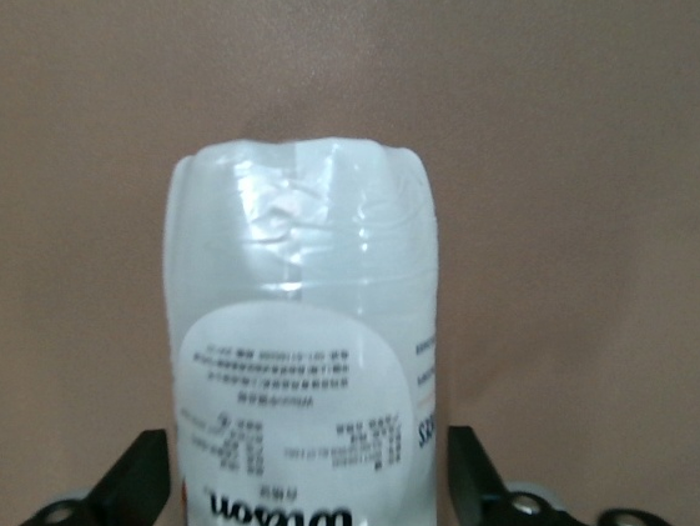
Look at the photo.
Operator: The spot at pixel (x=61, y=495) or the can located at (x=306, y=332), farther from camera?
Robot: The spot at pixel (x=61, y=495)
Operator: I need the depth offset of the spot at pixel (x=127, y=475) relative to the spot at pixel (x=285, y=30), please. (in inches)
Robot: -1.9 in
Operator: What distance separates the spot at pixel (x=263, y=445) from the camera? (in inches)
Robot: 4.5 in
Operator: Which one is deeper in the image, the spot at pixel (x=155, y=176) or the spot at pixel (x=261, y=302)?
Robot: The spot at pixel (x=155, y=176)
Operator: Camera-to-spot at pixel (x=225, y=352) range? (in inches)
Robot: 4.6 in
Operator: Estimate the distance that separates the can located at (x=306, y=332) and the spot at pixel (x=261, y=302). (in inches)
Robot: 0.5 in
